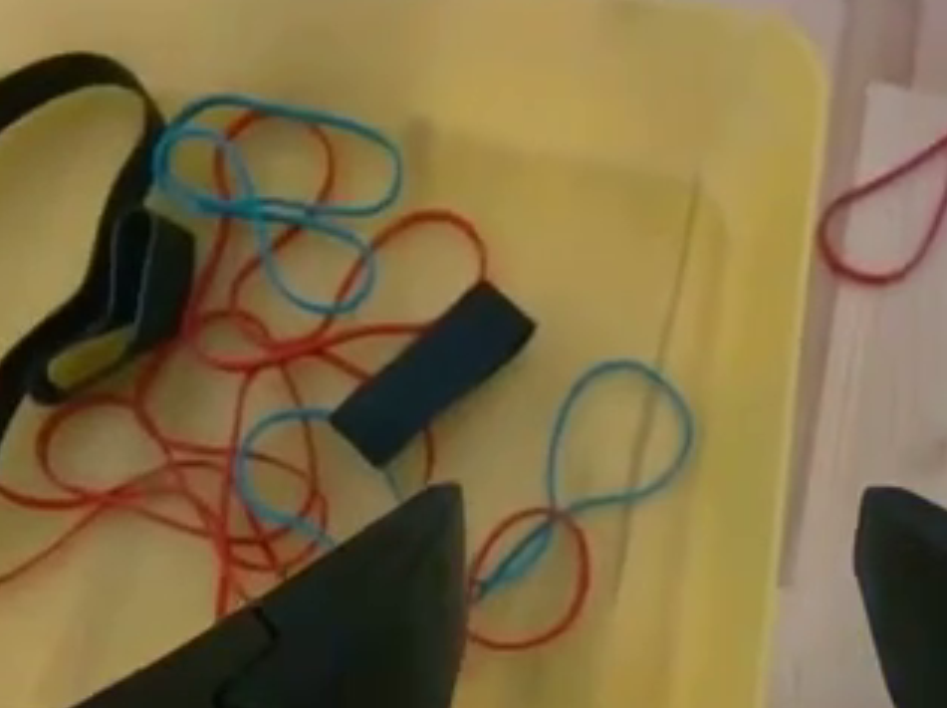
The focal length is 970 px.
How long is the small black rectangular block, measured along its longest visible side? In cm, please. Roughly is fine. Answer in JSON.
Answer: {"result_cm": 5}
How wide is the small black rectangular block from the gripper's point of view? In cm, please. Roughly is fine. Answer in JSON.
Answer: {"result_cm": 2}
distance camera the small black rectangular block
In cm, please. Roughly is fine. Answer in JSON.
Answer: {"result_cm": 24}
